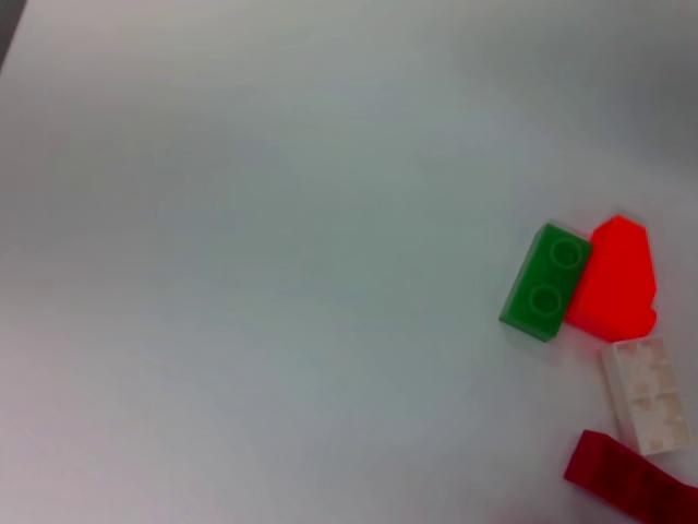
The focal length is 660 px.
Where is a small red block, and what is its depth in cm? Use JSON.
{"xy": [616, 289], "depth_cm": 18.9}
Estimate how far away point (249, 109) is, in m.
0.212
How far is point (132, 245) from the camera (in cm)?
19.9
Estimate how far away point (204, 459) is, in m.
0.185
